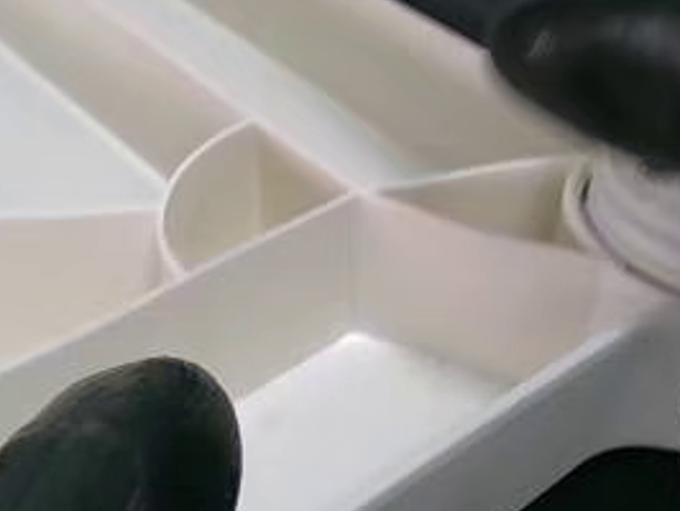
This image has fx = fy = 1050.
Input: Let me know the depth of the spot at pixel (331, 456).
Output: 6.2 inches
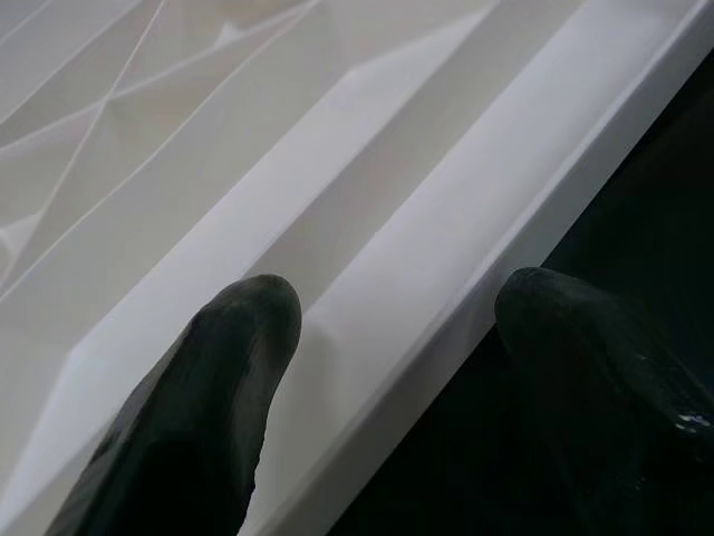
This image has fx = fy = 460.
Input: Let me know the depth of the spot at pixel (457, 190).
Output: 5.3 inches
